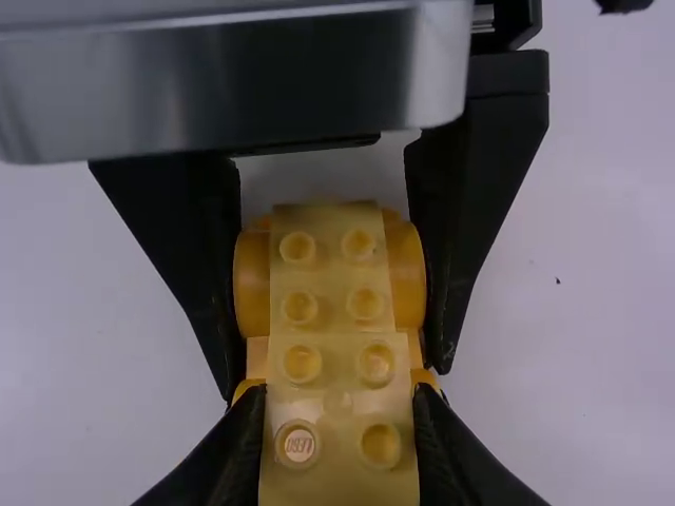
Operator: What's the depth of the four-stud yellow block seen at (339, 413) in this frame (metres)?
Robot: roughly 0.086 meters
Operator: Which is the far one, point (123, 47) or point (584, 384)?
Robot: point (584, 384)
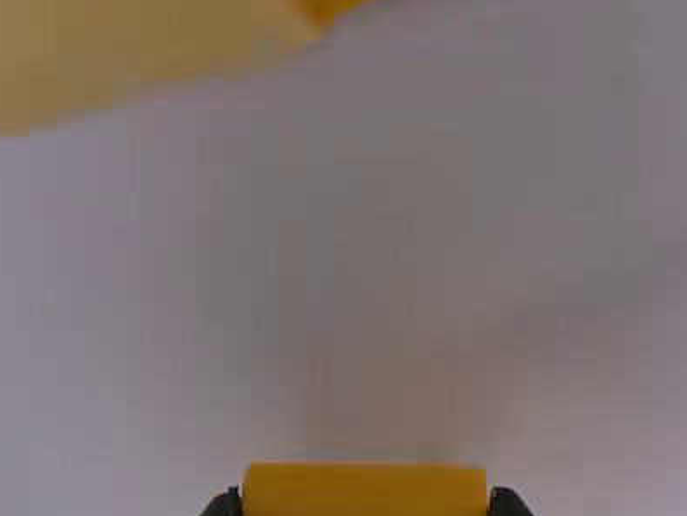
Operator: What's the depth of point (355, 206) in this frame (metres)?
Robot: roughly 0.101 meters
Operator: Which is the far one, point (447, 23) or point (473, 319)?
Robot: point (473, 319)
